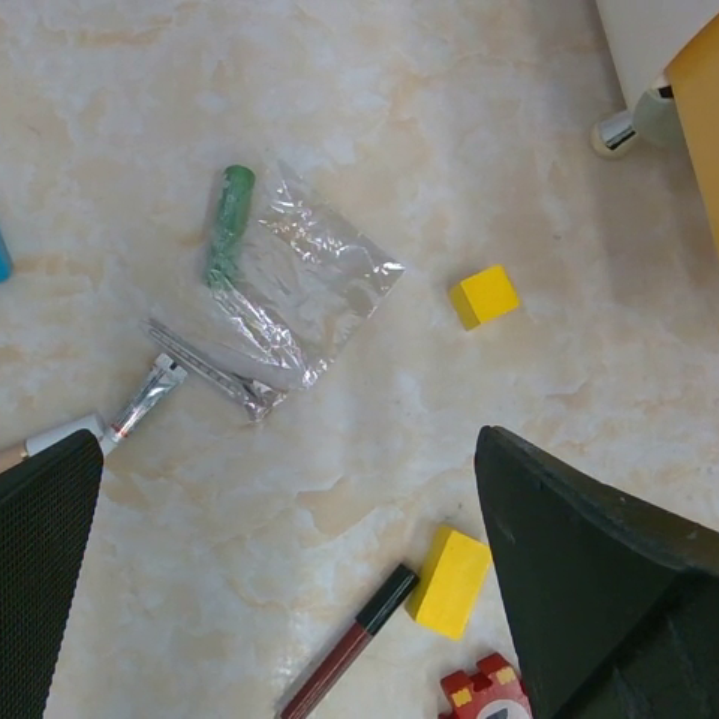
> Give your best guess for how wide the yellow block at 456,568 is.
Around 2.9 centimetres.
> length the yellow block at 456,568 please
Around 4.9 centimetres.
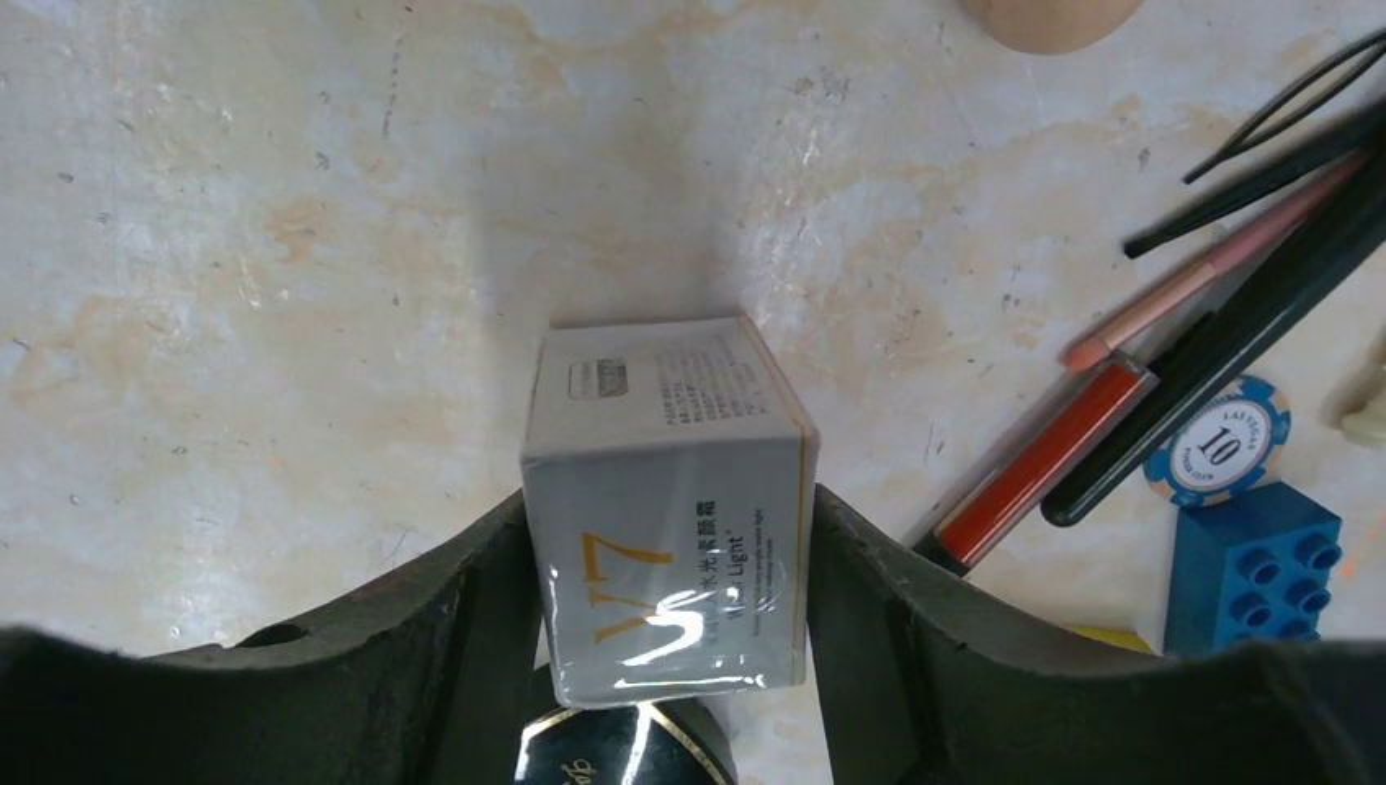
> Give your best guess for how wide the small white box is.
Around 4.6 centimetres.
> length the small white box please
Around 7.5 centimetres.
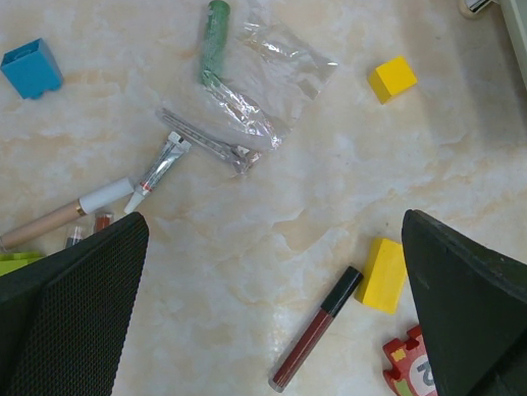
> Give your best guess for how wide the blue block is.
Around 3.5 centimetres.
